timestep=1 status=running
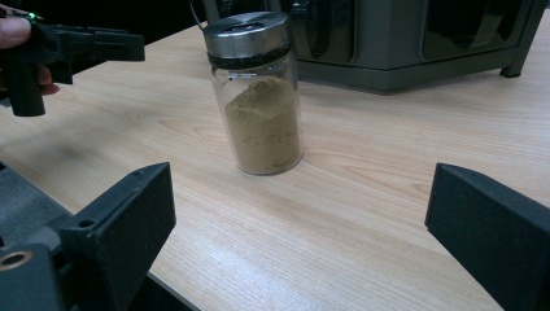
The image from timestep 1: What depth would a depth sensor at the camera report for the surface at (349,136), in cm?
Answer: 22.9
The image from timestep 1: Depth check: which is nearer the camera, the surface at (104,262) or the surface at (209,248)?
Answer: surface at (104,262)
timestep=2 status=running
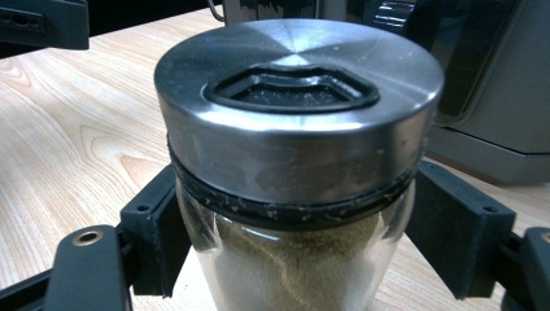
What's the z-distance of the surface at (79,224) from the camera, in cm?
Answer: 16.0
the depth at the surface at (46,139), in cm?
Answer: 22.9
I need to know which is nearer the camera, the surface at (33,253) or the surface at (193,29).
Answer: surface at (33,253)
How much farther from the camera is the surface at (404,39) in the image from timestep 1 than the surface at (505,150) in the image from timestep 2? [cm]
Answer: 8.7
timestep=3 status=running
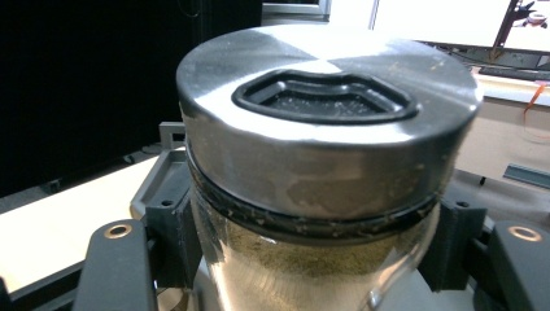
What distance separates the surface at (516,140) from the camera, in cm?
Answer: 126.2
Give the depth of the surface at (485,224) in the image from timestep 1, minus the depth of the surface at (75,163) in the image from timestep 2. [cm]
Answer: -13.1
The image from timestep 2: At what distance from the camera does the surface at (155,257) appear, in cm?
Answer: 6.7
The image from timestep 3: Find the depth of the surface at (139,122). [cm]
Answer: 85.8
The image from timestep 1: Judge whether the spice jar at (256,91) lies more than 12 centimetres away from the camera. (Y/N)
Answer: Y
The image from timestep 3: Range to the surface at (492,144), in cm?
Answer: 131.4
